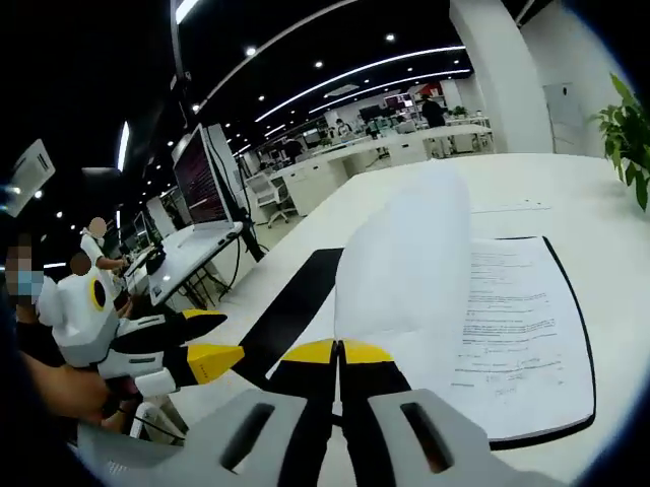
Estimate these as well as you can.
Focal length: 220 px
(1) I'm trying to tell which is farther from the camera, the spot at <230, 335> or the spot at <324, 84>.
Solution: The spot at <324, 84>.
(2) I'm trying to tell which is farther from the camera, the spot at <163, 196> or the spot at <344, 171>.
Solution: The spot at <163, 196>.
(3) I'm trying to tell which is farther from the camera, the spot at <249, 342> or the spot at <447, 87>.
Solution: The spot at <447, 87>.
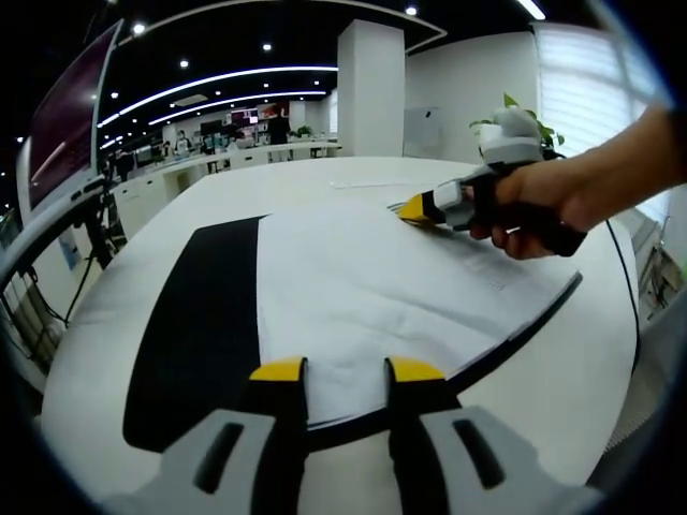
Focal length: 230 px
(4) I'm trying to tell which is farther from the camera, the spot at <485, 115> or the spot at <450, 131>.
Solution: The spot at <450, 131>.
(5) I'm trying to tell which is farther from the camera, the spot at <268, 297> or the spot at <476, 100>.
Solution: The spot at <476, 100>.
(6) I'm trying to tell which is farther from the camera, the spot at <259, 98> or the spot at <383, 68>.
Solution: The spot at <259, 98>.
